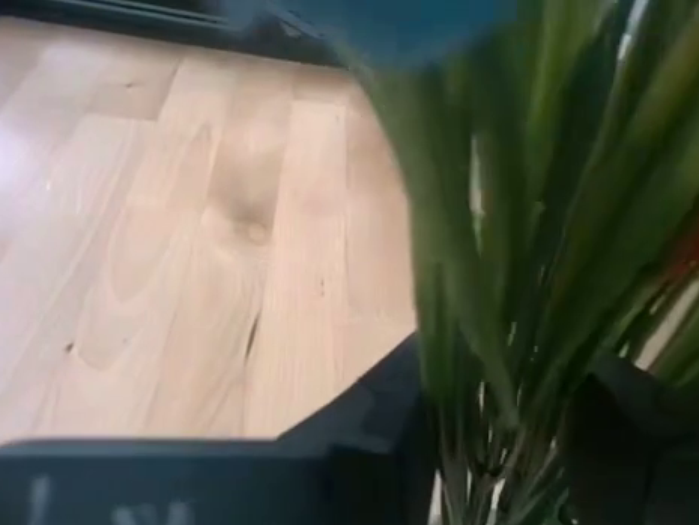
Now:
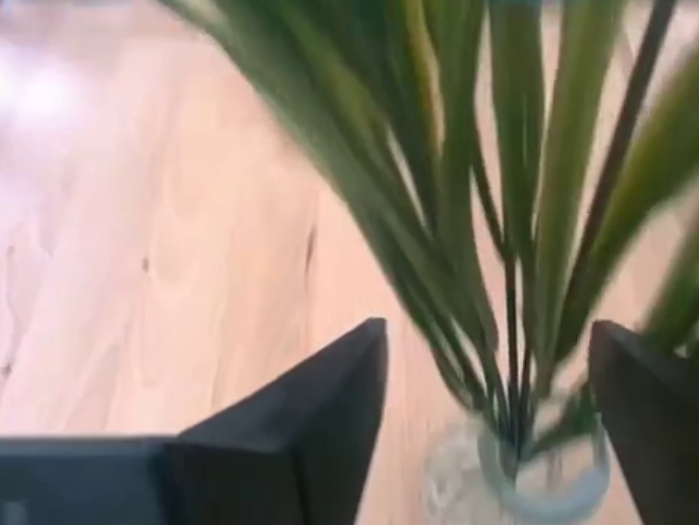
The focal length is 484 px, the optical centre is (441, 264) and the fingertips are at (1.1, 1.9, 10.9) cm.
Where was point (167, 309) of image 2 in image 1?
[88, 398]
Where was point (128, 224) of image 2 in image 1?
[57, 304]
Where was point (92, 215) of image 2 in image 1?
[17, 292]
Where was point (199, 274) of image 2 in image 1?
[129, 362]
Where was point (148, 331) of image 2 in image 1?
[61, 423]
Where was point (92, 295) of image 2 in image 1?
[1, 380]
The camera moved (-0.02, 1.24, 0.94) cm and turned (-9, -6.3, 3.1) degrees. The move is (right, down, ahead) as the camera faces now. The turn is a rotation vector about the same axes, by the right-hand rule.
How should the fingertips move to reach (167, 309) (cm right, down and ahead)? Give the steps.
Match in image 1: (88, 398)
Lens distortion: small, but the parallax is too slight for a reliable depth
Estimated depth ≈ 24.9 cm
Right of the camera = (x - centre x) * depth / focal length = (167 - 441) * 24.9 / 484 = -14.1 cm
Down from the camera = (y - centre y) * depth / focal length = (309 - 264) * 24.9 / 484 = 2.3 cm
From the fingertips = (right, down, depth) - fingertips = (-14.1, 2.3, 24.9) - (1.1, 1.9, 10.9) = (-15.2, 0.4, 14.0) cm
Between the fingers? no
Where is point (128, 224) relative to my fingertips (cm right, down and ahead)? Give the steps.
Match in image 1: (57, 304)
Lens distortion: small, but the parallax is too slight for a reliable depth
Estimated depth ≈ 27.0 cm
Right of the camera ≈ -17.7 cm
Down from the camera ≈ -2.2 cm
From the fingertips = (right, down, depth) - fingertips = (-17.7, -2.2, 27.0) - (1.1, 1.9, 10.9) = (-18.8, -4.1, 16.1) cm
Between the fingers? no
